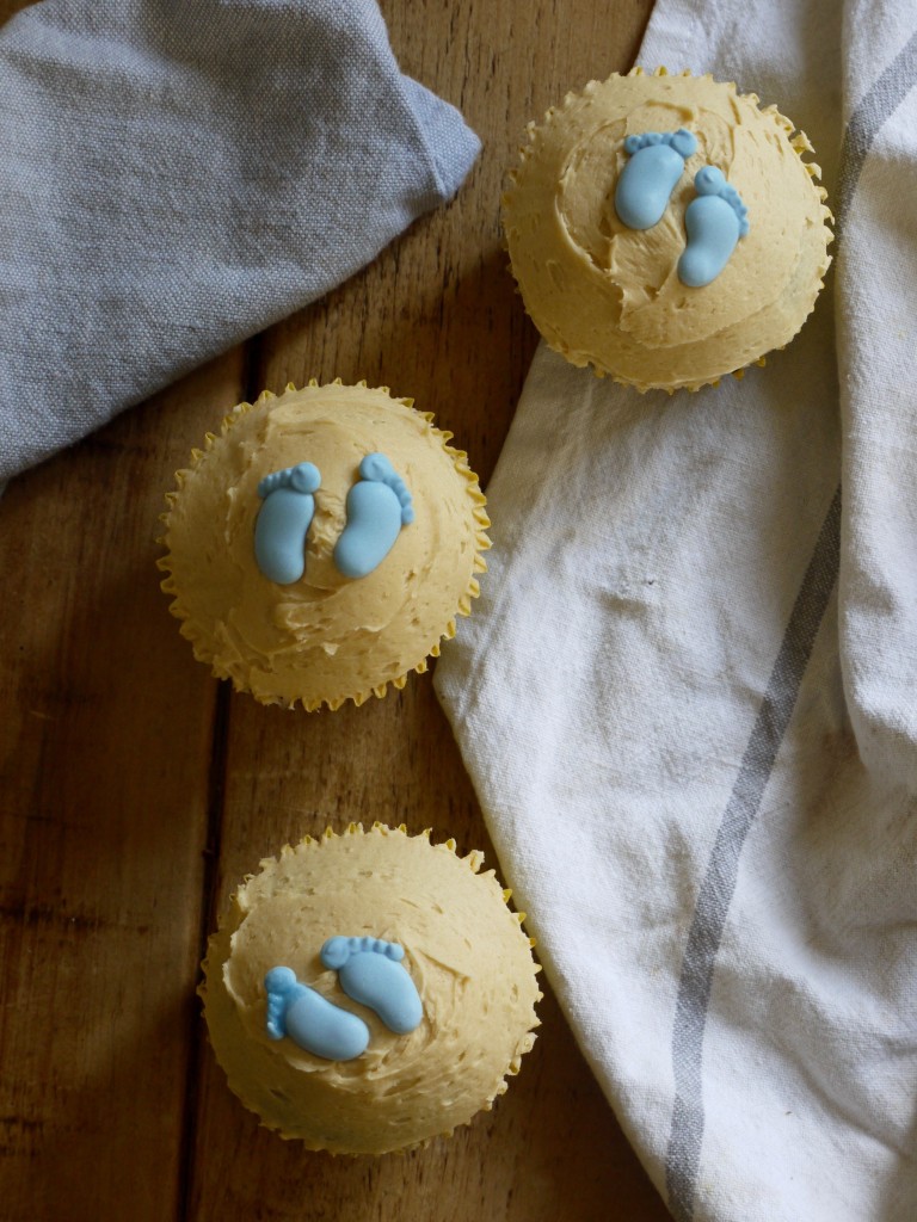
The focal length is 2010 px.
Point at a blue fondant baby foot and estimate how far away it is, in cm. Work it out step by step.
Location: (373, 517)
Edge pixels: (354, 575), (388, 460)
Size in pixels = √((388 − 354)² + (575 − 460)²) = 120 px
Physical size ≈ 2.5 cm
Distance from the camera = focal length × physical size ÷ size in pixels = 2010 × 2.5 ÷ 120 = 41.9 cm
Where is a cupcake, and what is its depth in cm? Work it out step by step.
Location: (370, 989)
Edge pixels: (214, 1051), (522, 933)
Size in pixels = √((522 − 214)² + (1051 − 933)²) = 330 px
Physical size ≈ 7.0 cm
Distance from the camera = focal length × physical size ÷ size in pixels = 2010 × 7.0 ÷ 330 = 42.6 cm
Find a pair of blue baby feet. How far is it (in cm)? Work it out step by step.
Location: (356, 537)
Edge pixels: (254, 536), (411, 503)
Size in pixels = √((411 − 254)² + (536 − 503)²) = 160 px
Physical size ≈ 3.3 cm
Distance from the camera = focal length × physical size ÷ size in pixels = 2010 × 3.3 ÷ 160 = 41.5 cm
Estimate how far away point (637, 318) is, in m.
0.435
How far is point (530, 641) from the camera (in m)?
0.484
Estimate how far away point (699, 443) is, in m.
0.488
